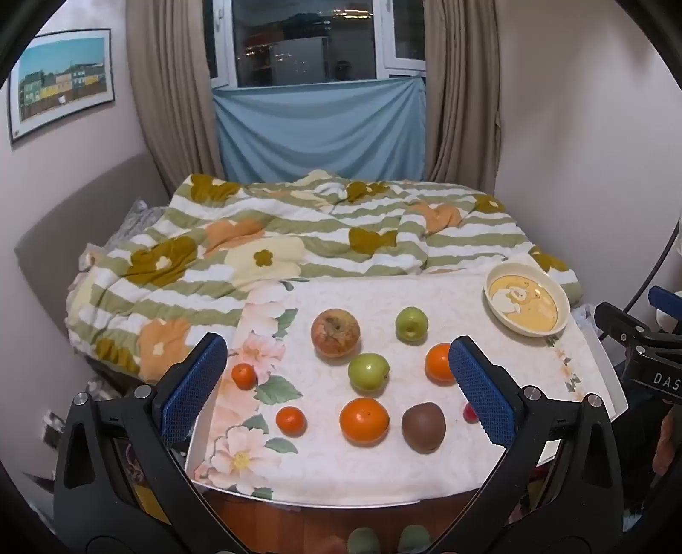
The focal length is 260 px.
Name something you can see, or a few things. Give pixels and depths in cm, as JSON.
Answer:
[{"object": "tabletop", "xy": [384, 477], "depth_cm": 22.8}, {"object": "striped quilt", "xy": [299, 239], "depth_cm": 90.6}, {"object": "reddish apple", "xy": [336, 333], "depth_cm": 35.3}, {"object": "kiwi", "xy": [423, 426], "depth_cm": 24.7}]

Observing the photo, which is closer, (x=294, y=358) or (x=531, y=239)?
(x=294, y=358)

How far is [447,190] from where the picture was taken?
4.251ft

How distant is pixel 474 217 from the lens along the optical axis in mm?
1037

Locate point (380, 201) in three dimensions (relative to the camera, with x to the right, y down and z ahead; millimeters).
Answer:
(190, -275, 1188)

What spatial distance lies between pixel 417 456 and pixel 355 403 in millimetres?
109

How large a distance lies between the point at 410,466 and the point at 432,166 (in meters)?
1.57

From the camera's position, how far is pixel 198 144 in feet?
4.19

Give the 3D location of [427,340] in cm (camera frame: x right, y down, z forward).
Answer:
(14.1, 12.7, 39.2)

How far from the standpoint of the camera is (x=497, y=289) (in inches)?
17.99

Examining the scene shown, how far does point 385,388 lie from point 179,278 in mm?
845

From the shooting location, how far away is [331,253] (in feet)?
2.93

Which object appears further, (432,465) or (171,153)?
(171,153)

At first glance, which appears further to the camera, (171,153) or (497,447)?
(171,153)

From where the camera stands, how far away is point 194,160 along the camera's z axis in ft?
4.35

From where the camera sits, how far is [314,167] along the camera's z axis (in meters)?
1.60

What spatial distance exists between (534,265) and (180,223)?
4.192 feet

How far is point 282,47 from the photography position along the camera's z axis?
3.790 feet
